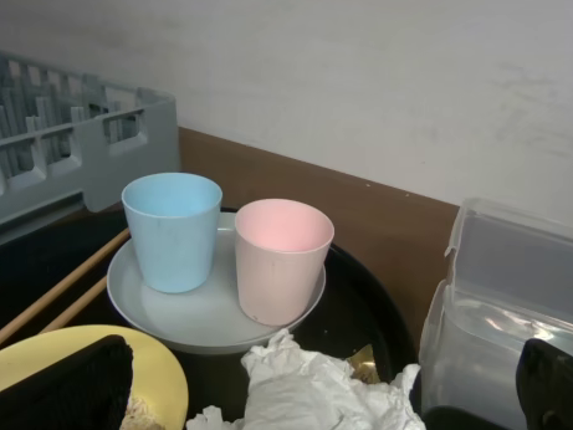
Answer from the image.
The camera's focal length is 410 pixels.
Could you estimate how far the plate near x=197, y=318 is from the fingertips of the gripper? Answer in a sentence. From the fingertips, the distance to the plate near x=197, y=318 comes to 26.2 centimetres.
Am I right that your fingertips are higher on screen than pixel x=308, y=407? Yes.
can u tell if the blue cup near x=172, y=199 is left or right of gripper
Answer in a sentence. Measured against the claw, the blue cup near x=172, y=199 lies left.
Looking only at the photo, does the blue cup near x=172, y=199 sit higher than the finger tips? Yes.
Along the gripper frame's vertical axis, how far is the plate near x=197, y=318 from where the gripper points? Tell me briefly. It's 14.7 centimetres down in the gripper's frame.
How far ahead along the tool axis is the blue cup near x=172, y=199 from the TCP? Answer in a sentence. For the fingertips to be even with the blue cup near x=172, y=199, the arm must advance 25.3 centimetres.
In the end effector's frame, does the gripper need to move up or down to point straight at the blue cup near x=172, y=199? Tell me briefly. Move the gripper down.
